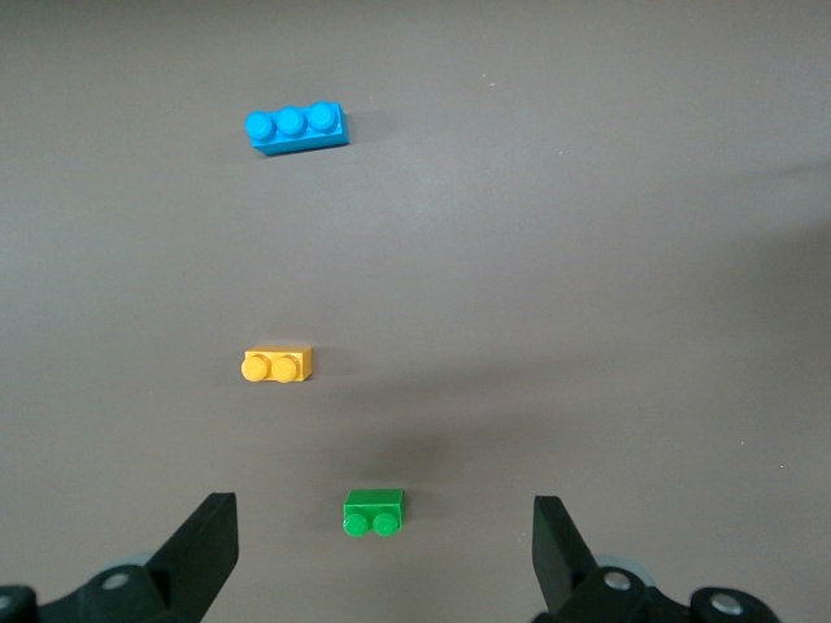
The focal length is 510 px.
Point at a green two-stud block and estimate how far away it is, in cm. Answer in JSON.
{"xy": [373, 513], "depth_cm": 54.4}
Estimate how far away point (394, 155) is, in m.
0.537
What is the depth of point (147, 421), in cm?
58.4
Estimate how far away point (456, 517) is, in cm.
58.7
